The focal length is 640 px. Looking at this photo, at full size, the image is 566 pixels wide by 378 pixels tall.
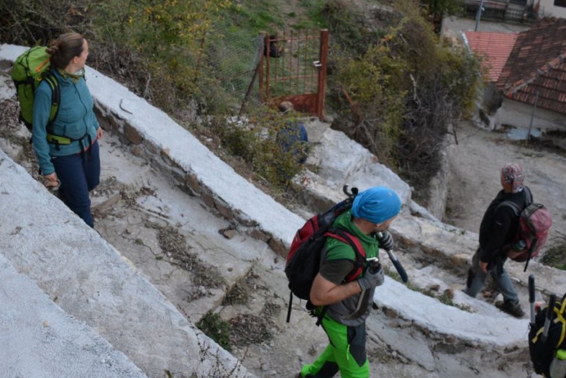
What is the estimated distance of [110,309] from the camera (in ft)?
10.5

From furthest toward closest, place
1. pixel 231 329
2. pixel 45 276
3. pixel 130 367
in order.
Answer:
1. pixel 231 329
2. pixel 45 276
3. pixel 130 367

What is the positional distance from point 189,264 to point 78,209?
849 millimetres

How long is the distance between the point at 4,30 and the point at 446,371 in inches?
199

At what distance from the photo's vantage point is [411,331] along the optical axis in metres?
4.92

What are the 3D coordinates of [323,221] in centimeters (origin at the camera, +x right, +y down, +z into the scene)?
(20, 17, 340)

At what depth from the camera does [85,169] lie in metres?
3.99

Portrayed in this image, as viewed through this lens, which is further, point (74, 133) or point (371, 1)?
point (371, 1)

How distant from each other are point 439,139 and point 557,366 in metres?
9.02

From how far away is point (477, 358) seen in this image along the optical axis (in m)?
5.05

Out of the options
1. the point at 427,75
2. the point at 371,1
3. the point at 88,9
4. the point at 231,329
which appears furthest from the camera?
the point at 371,1

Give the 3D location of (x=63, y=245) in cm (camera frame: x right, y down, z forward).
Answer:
(-122, 32, 351)

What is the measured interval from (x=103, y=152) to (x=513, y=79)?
1679 centimetres

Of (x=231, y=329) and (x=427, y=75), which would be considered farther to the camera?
(x=427, y=75)

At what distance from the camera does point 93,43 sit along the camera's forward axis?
657 cm

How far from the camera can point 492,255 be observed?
5.68m

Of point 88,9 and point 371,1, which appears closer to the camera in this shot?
point 88,9

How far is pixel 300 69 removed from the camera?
12.7m

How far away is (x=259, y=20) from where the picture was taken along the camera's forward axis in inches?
552

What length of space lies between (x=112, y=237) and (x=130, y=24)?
3382 millimetres

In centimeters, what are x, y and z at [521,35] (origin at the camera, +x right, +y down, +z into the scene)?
(819, -531, 2291)

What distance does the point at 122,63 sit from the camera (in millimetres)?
6578

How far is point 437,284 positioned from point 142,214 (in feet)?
9.47
